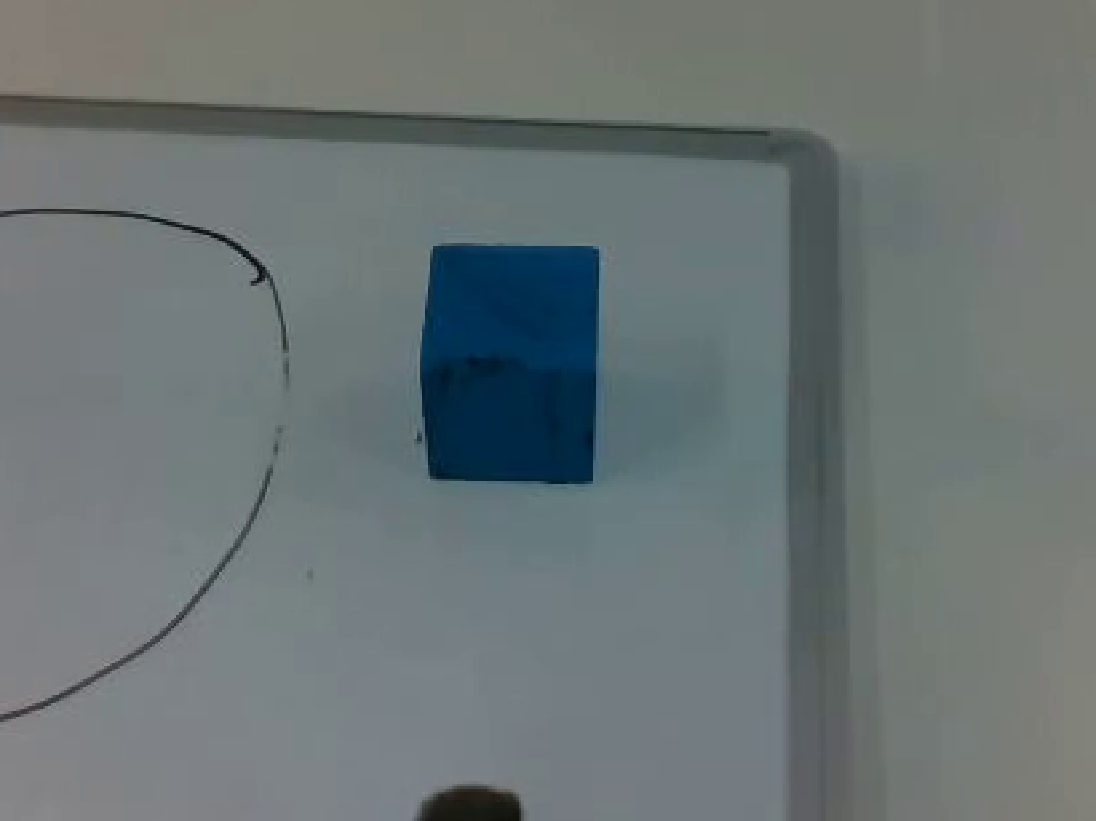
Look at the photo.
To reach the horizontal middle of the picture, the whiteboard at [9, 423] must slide right.
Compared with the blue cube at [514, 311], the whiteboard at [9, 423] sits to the left in the photo.
